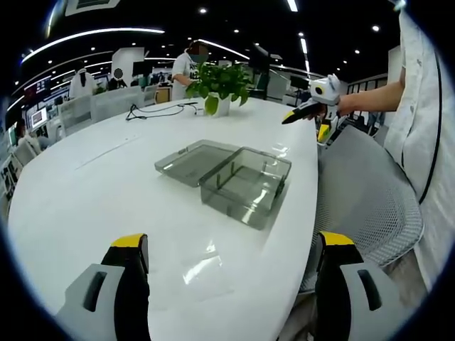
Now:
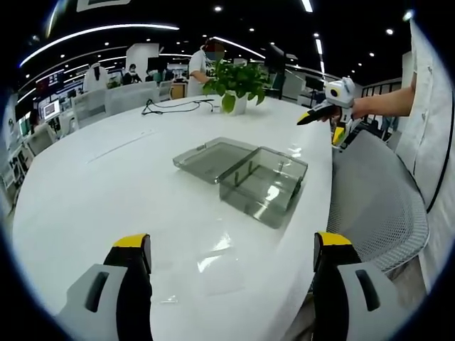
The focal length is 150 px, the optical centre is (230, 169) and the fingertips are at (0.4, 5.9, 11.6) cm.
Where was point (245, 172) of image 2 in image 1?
[228, 174]
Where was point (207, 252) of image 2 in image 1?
[191, 257]
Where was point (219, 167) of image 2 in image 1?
[200, 169]
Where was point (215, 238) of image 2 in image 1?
[198, 242]
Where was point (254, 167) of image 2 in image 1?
[236, 168]
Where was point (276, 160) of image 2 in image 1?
[260, 160]
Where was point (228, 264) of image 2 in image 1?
[212, 269]
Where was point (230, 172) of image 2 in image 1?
[212, 174]
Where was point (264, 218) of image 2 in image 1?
[250, 221]
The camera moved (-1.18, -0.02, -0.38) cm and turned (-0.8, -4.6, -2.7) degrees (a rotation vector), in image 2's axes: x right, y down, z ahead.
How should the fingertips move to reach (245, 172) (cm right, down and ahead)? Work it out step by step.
In image 1: (228, 174)
Lens distortion: small
Corrected for the turn = (228, 174) rotated by (0.8, 4.6, 2.7) degrees = (240, 172)
Disparity in x = 240 − 245 = -5 px, too small to triangulate
Depth by eye ≈ 30.2 cm
Right of the camera = (x − centre x) × depth / focal length = (245 − 230) × 30.2 / 150 = 3.0 cm
Down from the camera = (y − centre y) × depth / focal length = (172 − 169) × 30.2 / 150 = 0.6 cm
From the fingertips = (right, down, depth) − fingertips = (3.0, 0.6, 30.2) − (0.4, 5.9, 11.6) = (2.6, -5.3, 18.6) cm
If I closed now, would that point be between the fingertips? no
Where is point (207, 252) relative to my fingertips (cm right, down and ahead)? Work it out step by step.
In image 1: (191, 257)
Lens distortion: too large to triangulate
Depth by eye ≈ 16.9 cm
Right of the camera ≈ -2.9 cm
Down from the camera ≈ 10.6 cm
From the fingertips = (right, down, depth) − fingertips = (-2.9, 10.6, 16.9) − (0.4, 5.9, 11.6) = (-3.3, 4.7, 5.3) cm
If I closed now, would that point be between the fingertips? no
